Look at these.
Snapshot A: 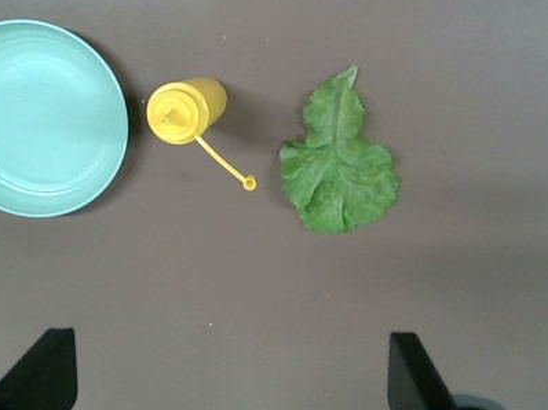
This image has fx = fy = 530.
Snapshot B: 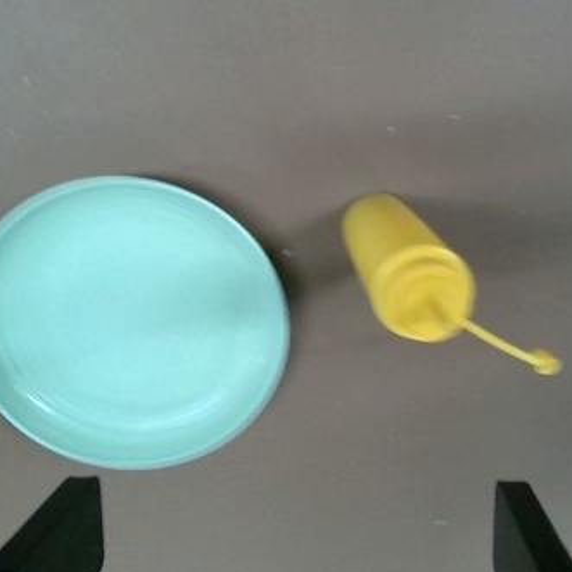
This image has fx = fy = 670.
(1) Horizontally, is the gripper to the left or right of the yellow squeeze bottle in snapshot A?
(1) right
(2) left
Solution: 1
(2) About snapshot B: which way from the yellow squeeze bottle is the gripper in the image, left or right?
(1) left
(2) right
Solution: 1
